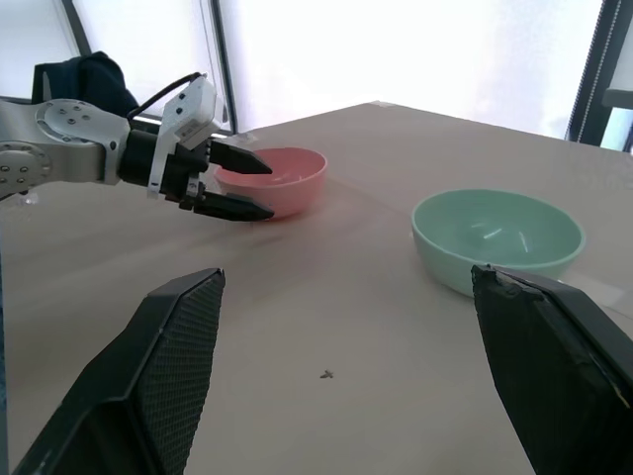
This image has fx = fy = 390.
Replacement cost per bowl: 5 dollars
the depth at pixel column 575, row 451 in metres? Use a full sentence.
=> In camera coordinates, pixel column 575, row 451 has a depth of 0.062 m.
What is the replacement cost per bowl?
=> 5 dollars
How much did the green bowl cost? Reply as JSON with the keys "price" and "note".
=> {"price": null, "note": "The photo can't show what the bowl cost."}
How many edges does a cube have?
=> A cube has 12 edges.
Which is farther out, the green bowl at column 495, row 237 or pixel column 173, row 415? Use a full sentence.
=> Depth comparison of the green bowl at column 495, row 237 and pixel column 173, row 415: the farther is the green bowl at column 495, row 237.
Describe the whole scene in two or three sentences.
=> A pale tabletop holds a pink bowl and a green bowl, with bright windows or blinds behind it. A robot arm with a black gripper reaches in from the left beside the pink bowl. Two dark gripper fingers show in the foreground at the bottom corners.
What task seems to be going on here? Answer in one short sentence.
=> Robot grippers seem to be handling or moving bowls on a table.
